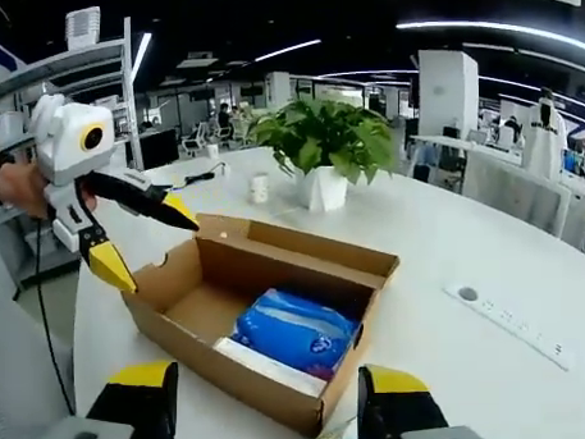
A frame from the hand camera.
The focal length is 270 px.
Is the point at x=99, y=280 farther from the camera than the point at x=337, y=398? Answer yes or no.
Yes.

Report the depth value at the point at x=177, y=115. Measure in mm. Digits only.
5572

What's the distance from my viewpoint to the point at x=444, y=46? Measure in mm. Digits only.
3973

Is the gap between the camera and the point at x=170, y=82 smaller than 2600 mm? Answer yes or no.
No.

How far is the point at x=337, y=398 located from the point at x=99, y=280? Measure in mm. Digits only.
491

